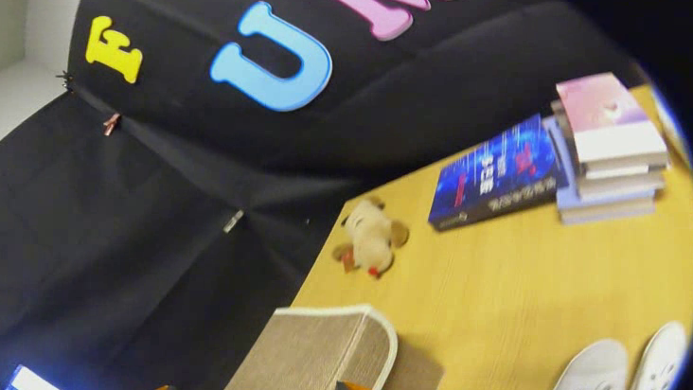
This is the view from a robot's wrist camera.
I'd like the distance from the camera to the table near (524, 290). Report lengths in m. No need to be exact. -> Close to 0.35 m.
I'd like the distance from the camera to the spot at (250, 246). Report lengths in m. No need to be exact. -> Close to 1.14 m.
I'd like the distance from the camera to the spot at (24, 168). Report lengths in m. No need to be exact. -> Close to 0.82 m.
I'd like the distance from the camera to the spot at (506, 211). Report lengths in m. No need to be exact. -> Close to 0.50 m.
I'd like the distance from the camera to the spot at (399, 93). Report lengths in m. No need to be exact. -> Close to 0.73 m.
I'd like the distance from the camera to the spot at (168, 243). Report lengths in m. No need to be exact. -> Close to 0.99 m.
